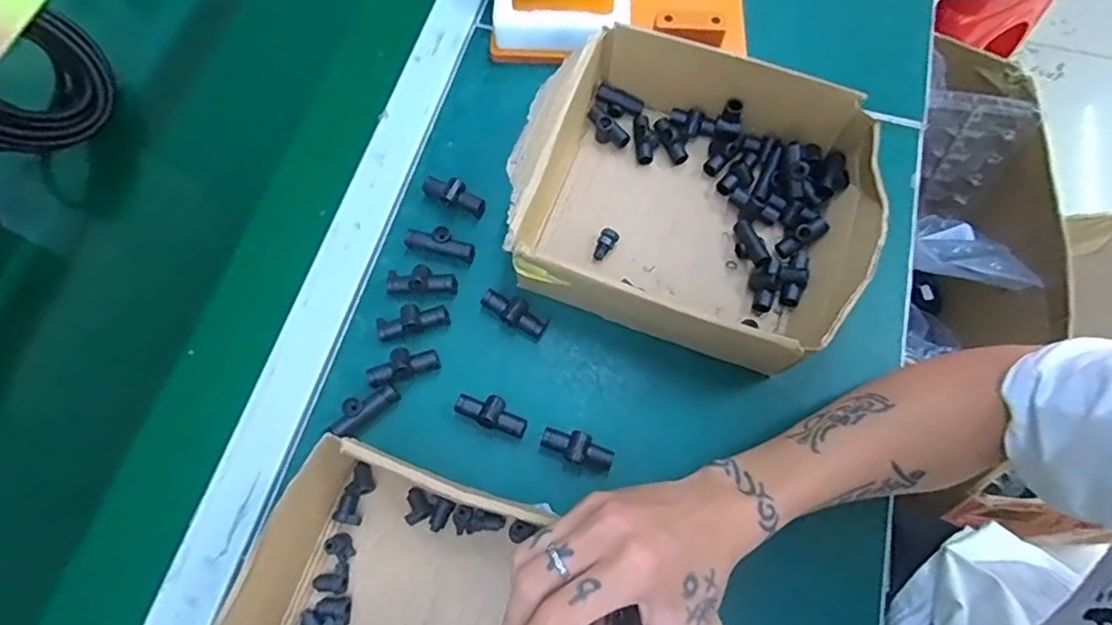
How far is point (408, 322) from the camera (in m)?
0.421
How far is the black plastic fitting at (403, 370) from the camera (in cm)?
41.7
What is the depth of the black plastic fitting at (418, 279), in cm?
44.1
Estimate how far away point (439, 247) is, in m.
0.445
